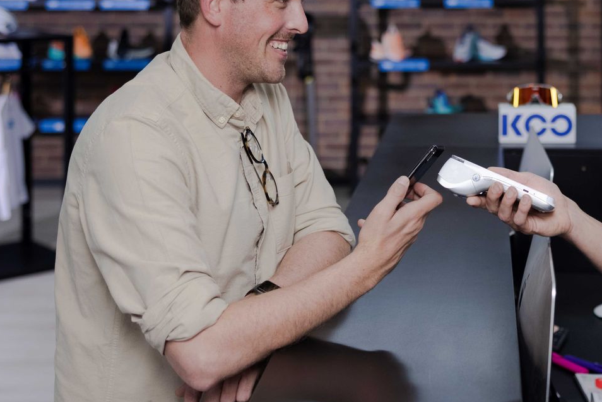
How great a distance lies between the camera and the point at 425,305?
6.26 feet

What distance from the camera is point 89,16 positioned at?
861cm

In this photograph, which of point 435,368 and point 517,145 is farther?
point 517,145

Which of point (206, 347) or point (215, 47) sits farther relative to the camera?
point (215, 47)

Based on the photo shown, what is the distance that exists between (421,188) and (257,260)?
37 centimetres

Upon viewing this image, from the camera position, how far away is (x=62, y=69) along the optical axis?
8.09 m

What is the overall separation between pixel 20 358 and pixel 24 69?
1931 mm

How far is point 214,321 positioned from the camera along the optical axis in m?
1.60

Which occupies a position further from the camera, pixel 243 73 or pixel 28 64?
pixel 28 64

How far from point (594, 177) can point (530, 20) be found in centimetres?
513

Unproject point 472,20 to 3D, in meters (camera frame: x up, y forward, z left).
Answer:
(1.34, 8.14, -1.28)

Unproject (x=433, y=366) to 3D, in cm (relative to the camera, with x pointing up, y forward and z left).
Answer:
(-24, 160, -19)

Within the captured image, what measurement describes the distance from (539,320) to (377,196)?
1029mm

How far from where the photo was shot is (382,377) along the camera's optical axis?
157cm

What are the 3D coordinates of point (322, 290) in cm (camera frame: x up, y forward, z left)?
(-13, 166, -3)

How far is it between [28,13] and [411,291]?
725 cm

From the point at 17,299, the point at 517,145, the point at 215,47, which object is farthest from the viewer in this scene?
the point at 17,299

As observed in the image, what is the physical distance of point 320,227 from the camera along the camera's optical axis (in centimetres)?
209

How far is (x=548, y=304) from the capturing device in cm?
151

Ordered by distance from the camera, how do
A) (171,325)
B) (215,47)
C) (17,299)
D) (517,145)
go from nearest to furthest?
(171,325), (215,47), (517,145), (17,299)

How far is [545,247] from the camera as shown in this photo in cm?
170

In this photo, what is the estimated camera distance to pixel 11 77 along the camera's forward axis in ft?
27.6

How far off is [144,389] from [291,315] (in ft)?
1.04
